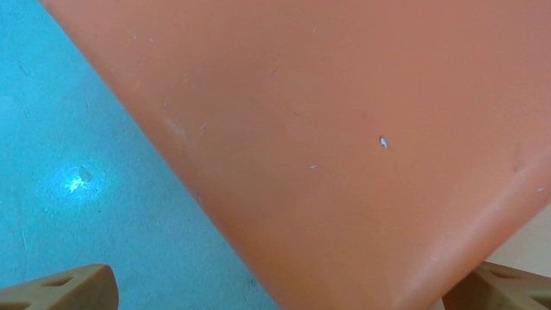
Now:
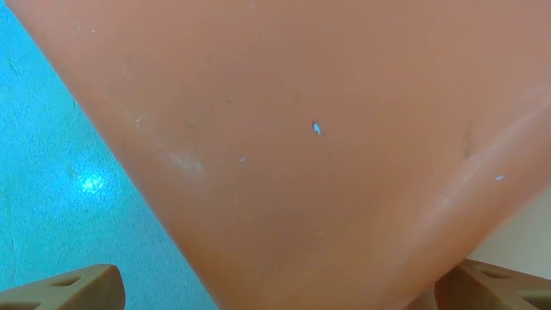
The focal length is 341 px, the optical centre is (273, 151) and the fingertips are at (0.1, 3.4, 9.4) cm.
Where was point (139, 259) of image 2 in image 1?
[154, 258]
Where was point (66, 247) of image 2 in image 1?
[79, 247]
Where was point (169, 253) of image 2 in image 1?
[183, 253]
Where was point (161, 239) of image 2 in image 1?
[176, 239]
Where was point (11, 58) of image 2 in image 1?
[21, 60]
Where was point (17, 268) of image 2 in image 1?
[28, 267]
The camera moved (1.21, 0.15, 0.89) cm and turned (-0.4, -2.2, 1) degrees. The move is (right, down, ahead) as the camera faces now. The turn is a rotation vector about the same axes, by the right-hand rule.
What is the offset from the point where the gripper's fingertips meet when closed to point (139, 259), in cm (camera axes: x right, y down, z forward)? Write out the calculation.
In image 1: (154, 258)
Lens distortion: small
With the camera's turn undone = (154, 258) rotated by (0.4, 2.2, -1) degrees = (171, 256)
Shift in x = 171 - 139 = 32 px
Pixels from centre = 171 - 273 = -102 px
Depth = (focal length · move right - pixels from centre · move ahead) / shift = (341 · 1.21 - (-102) · 0.89) / 32 = (412.61 - (-90.78)) / 32 = 503.39 / 32 = 15.7 cm
Right of the camera = (x - centre x) · depth / focal length = (139 - 273) · 15.7 / 341 = -6.2 cm
Down from the camera = (y - centre y) · depth / focal length = (259 - 151) · 15.7 / 341 = 5.0 cm
Offset = (right, down, depth) - fingertips = (-6.2, 5.0, 15.7) - (0.1, 3.4, 9.4) = (-6.3, 1.6, 6.3) cm
If I closed now, would that point be between the fingertips? no
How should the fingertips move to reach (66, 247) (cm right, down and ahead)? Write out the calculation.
In image 1: (79, 247)
Lens distortion: small
With the camera's turn undone = (79, 247) rotated by (0.4, 2.2, -1) degrees = (98, 246)
Shift in x = 98 - 66 = 32 px
Pixels from centre = 98 - 273 = -175 px
Depth = (focal length · move right - pixels from centre · move ahead) / shift = (341 · 1.21 - (-175) · 0.89) / 32 = (412.61 - (-155.75)) / 32 = 568.36 / 32 = 17.8 cm
Right of the camera ≈ -11.0 cm
Down from the camera ≈ 5.1 cm
Offset = (right, down, depth) - fingertips = (-11.0, 5.1, 17.8) - (0.1, 3.4, 9.4) = (-11.1, 1.7, 8.4) cm
If I closed now, would that point be between the fingertips? no
